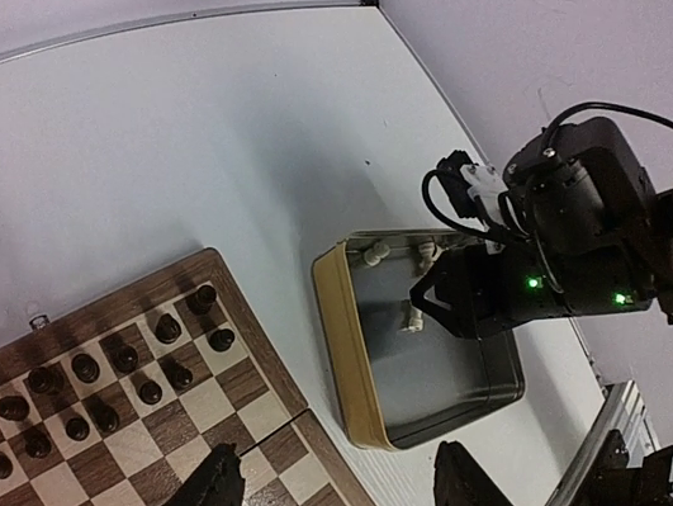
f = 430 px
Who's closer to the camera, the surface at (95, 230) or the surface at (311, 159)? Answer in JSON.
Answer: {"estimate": "surface at (95, 230)"}
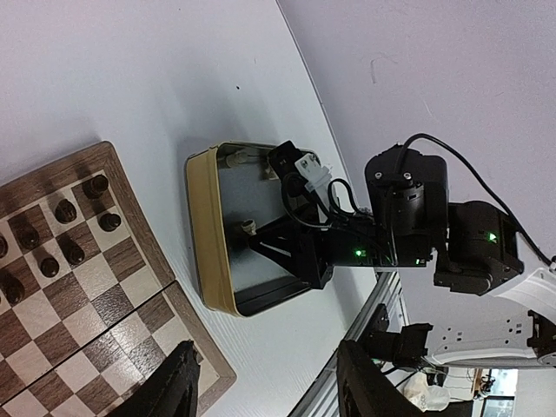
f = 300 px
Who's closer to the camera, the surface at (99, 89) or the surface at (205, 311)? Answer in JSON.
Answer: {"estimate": "surface at (99, 89)"}
